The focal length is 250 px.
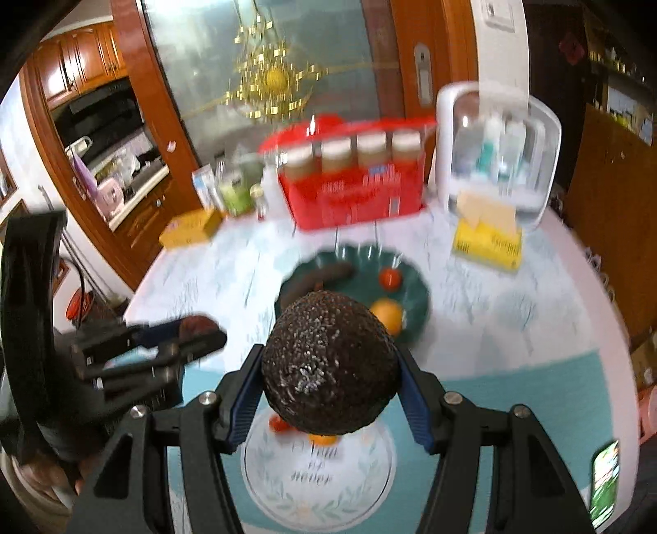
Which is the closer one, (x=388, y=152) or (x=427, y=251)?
(x=388, y=152)

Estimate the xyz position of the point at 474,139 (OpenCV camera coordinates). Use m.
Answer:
(0.314, -0.310, 0.412)

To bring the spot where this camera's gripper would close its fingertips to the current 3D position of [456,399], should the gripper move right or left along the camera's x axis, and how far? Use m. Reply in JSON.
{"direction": "right", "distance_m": 0.043}

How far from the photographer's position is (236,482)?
24.1cm

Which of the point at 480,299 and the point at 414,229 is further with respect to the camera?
the point at 414,229

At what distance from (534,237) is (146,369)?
650 mm

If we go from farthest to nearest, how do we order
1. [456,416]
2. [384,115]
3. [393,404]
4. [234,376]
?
[384,115] → [393,404] → [234,376] → [456,416]

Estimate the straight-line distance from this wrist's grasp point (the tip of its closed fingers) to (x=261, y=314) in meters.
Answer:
0.316

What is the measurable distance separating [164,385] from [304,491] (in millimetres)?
260

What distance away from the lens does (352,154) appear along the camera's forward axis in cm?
40.6

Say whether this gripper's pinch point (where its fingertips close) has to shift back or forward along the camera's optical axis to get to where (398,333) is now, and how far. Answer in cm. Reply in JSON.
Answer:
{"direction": "forward", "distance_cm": 20.2}

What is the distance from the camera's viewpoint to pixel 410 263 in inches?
15.82

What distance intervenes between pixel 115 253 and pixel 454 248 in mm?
1502

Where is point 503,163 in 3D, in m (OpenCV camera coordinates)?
(0.339, -0.232, 0.362)

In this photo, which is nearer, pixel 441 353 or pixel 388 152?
pixel 441 353

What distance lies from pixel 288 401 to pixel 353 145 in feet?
1.410

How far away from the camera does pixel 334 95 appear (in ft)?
1.593

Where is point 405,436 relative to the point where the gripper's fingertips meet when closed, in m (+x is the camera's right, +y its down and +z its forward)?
(0.093, 0.153, 0.129)

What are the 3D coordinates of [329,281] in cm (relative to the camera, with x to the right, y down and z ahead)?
(0.1, -0.2, 41.2)

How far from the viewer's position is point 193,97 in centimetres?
46.3

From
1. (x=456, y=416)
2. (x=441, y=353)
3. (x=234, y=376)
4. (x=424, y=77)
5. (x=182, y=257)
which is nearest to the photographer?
(x=456, y=416)

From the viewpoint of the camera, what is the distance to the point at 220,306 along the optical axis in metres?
0.451

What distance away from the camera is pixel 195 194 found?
2.270 ft

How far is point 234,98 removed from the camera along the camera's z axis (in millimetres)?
484

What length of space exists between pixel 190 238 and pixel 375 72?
0.637m

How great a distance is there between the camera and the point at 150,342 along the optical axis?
0.468 feet

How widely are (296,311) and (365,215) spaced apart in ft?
1.440
